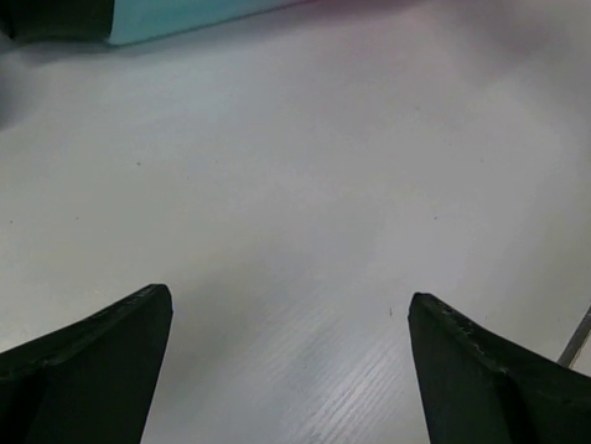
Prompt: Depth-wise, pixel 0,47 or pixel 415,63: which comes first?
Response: Pixel 0,47

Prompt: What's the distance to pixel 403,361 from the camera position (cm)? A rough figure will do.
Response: 27 centimetres

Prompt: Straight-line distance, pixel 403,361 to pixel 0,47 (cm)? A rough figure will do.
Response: 26 centimetres

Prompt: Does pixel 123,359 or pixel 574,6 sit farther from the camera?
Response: Pixel 574,6

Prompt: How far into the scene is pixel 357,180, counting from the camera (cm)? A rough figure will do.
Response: 30 centimetres

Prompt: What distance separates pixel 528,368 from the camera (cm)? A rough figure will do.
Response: 8 centimetres

